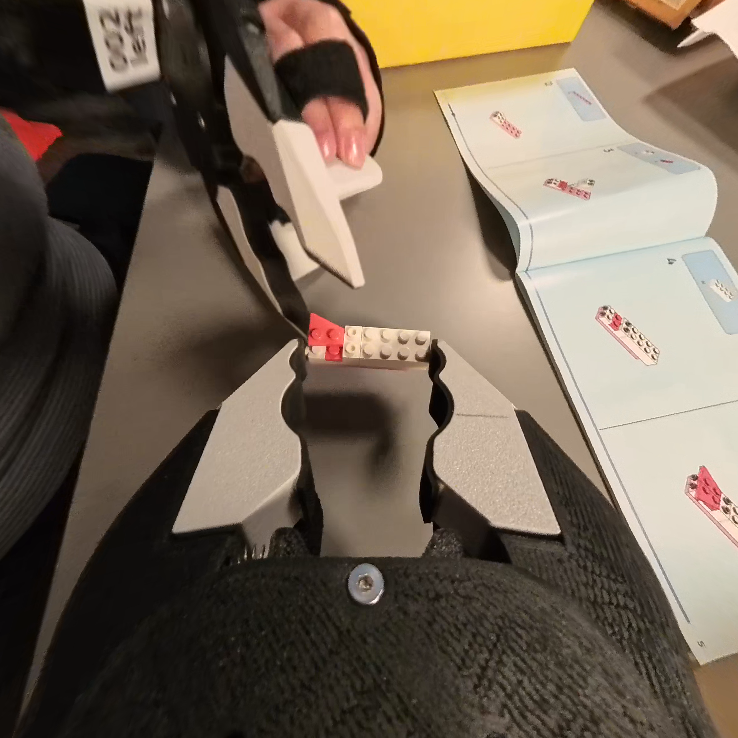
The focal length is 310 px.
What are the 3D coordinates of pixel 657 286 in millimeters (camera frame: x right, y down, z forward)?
(175, -50, 188)

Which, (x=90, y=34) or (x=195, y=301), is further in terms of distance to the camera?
(x=195, y=301)

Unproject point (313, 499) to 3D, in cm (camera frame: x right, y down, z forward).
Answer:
(-2.8, 6.5, 15.5)

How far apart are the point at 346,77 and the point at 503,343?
5.84 inches

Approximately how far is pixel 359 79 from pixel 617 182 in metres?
0.173

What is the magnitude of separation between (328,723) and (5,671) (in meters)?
0.324

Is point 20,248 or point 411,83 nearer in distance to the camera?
point 20,248

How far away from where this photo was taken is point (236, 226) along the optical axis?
0.579 feet

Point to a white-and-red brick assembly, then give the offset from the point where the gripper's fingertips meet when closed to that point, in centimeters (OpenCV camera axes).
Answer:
(383, 346), offset (0.7, 0.3, -1.3)

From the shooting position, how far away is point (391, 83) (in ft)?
0.895

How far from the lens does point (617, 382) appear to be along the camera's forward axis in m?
0.169

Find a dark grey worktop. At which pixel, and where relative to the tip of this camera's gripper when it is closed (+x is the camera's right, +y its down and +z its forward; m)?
(419, 247), offset (0.034, -0.068, 0.056)

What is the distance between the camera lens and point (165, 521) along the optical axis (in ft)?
0.208

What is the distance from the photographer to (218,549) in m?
0.058

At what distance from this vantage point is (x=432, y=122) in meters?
0.252

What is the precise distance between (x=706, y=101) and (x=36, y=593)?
0.622 metres

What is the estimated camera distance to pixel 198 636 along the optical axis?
0.045 metres

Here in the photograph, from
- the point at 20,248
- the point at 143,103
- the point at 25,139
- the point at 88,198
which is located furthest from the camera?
the point at 25,139

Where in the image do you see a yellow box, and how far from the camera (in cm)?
(459, 28), 25.6 cm

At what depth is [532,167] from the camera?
223 mm

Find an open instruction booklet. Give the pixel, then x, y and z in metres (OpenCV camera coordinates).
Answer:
[623,303], at (0.152, -0.039, 0.185)
